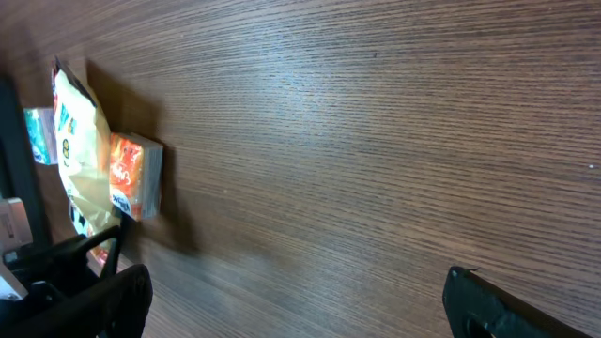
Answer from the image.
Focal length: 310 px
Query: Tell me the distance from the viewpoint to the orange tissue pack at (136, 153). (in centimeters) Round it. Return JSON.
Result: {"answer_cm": 27}
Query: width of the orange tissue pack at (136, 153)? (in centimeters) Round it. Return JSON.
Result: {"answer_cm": 5}
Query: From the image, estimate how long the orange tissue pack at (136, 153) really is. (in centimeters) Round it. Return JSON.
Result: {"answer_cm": 8}
